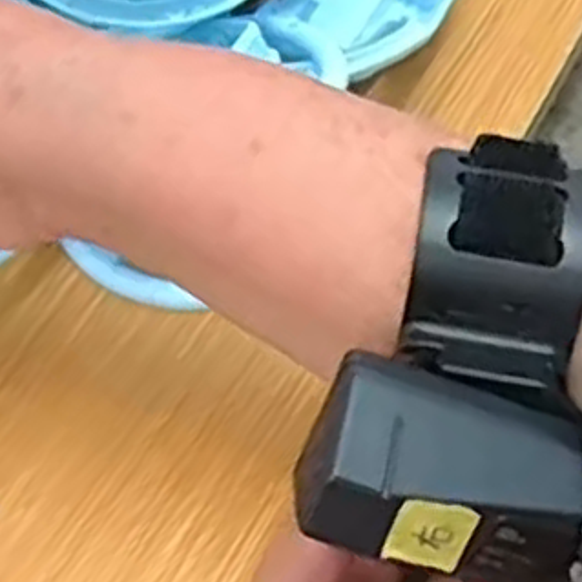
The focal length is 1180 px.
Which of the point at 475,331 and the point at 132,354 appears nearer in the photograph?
the point at 475,331

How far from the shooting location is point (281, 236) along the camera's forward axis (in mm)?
248

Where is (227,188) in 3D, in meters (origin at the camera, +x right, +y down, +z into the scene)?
(-0.014, -0.022, 0.248)

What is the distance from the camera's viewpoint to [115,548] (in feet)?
1.08

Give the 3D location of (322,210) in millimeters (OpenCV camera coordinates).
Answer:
(6, -17, 244)

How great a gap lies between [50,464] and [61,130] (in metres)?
0.12

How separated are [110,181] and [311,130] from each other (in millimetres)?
46

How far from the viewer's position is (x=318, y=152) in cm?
24.6

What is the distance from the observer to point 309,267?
0.25 metres

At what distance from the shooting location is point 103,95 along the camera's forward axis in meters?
0.25

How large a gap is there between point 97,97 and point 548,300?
0.10 meters

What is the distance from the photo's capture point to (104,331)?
0.36 meters

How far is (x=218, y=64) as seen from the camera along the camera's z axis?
253mm

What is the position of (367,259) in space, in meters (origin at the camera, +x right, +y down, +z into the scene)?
(0.016, -0.006, 0.243)

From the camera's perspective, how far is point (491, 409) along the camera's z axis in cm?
22.4

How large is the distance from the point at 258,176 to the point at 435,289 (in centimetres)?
4.4

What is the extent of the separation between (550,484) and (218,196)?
89 mm

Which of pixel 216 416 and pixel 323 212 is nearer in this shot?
pixel 323 212

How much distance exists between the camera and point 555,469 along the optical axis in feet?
0.72

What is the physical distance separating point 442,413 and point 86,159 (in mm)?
96
